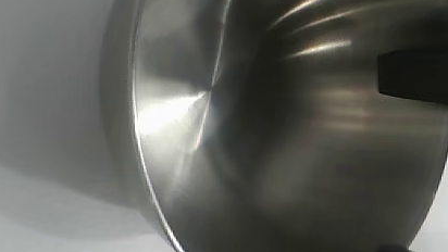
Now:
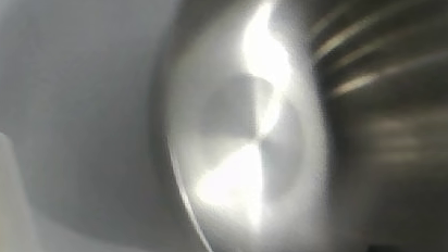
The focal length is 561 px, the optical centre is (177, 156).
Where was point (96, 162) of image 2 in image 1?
[29, 88]
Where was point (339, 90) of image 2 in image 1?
[298, 50]
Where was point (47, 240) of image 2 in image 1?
out of view
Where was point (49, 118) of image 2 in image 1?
out of view
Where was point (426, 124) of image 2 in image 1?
[380, 98]
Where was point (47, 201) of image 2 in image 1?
out of view
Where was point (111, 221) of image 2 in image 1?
[38, 156]
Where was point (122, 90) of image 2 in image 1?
[68, 12]
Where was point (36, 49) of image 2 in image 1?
out of view
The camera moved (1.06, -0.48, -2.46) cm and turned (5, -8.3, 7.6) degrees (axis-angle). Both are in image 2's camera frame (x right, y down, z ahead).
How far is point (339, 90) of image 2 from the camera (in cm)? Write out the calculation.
Same point in image 1: (298, 50)
Lens distortion: small
Without the rotation = (298, 50) rotated by (-5, 8.3, -7.6) degrees = (371, 76)
Parallax in x = 371 - 339 = 32 px
Pixels from centre = 371 - 177 = 194 px
Depth = (focal length × move right - pixels from centre × move ahead) / parallax = (561 × 1.06 - 194 × (-2.46)) / 32 = (594.66 - (-477.24)) / 32 = 1071.9 / 32 = 33.5 cm
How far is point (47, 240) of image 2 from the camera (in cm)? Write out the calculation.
Same point in image 1: out of view, so can't triangulate
Depth ≈ 29.8 cm
